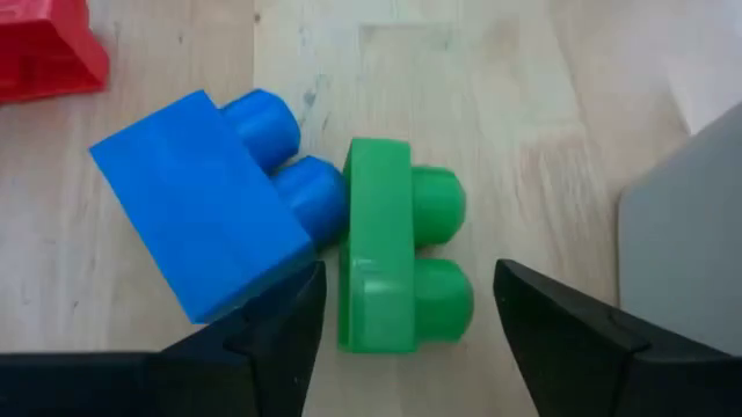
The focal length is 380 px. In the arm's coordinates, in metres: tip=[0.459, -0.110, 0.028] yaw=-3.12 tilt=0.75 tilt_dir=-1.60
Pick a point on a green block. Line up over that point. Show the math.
Green block: pixel (394, 261)
Spot straight below the gripper: (409, 273)
Error right in the image: about -0.005 m
Error up in the image: about 0.002 m
Image right, in the arm's axes = (cos(yaw), sin(yaw)) = (cos(-3.12), sin(-3.12)) = (-1.000, -0.022)
Image up, in the arm's axes = (-sin(yaw), cos(yaw)) = (0.022, -1.000)
Move = error right * image right + error up * image up = -0.005 * (-1.000, -0.022) + 0.002 * (0.022, -1.000) = (0.005, -0.002) m
Goal = tip + move = (0.459, -0.110) + (0.005, -0.002) = (0.464, -0.112) m
Distance to move = sqrt(0.005^2 + (-0.002)^2) = 0.005 m
Lined up to begin with (within 0.02 m)? 0.005 < 0.02, so yes
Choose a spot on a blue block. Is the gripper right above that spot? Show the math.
Blue block: pixel (203, 209)
Spot straight below the gripper: (409, 273)
Error right in the image: about -0.059 m
Error up in the image: about 0.015 m
Image right, in the arm's axes = (cos(yaw), sin(yaw)) = (cos(-3.12), sin(-3.12)) = (-1.000, -0.022)
Image up, in the arm's axes = (-sin(yaw), cos(yaw)) = (0.022, -1.000)
Move = error right * image right + error up * image up = -0.059 * (-1.000, -0.022) + 0.015 * (0.022, -1.000) = (0.059, -0.014) m
Goal = tip + move = (0.459, -0.110) + (0.059, -0.014) = (0.518, -0.124) m
Distance to move = sqrt(0.059^2 + (-0.014)^2) = 0.061 m
Lined up (within 0.02 m)? 0.061 >= 0.02, so no
